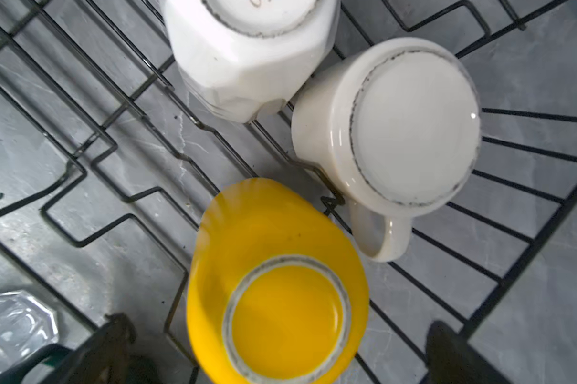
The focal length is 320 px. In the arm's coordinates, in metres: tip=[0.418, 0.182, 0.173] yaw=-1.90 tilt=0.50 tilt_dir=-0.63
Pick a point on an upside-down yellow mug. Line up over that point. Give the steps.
Upside-down yellow mug: at (265, 225)
Where the gripper would land: (257, 295)
Error right in the image ≈ 0.004 m
Error up in the image ≈ 0.023 m
Image right, in the arm's axes = (cos(yaw), sin(yaw)) = (cos(-1.90), sin(-1.90)) = (-0.323, -0.946)
Image up, in the arm's axes = (-sin(yaw), cos(yaw)) = (0.946, -0.323)
Move = error right × image right + error up × image up = 0.004 × (-0.323, -0.946) + 0.023 × (0.946, -0.323) = (0.020, -0.011) m
New position = tip + move = (0.418, 0.182) + (0.020, -0.011) = (0.438, 0.171) m
Length of the move = √(0.020² + (-0.011)²) = 0.023 m
Lined up to begin with (within 0.02 m)? 0.023 ≥ 0.02, so no
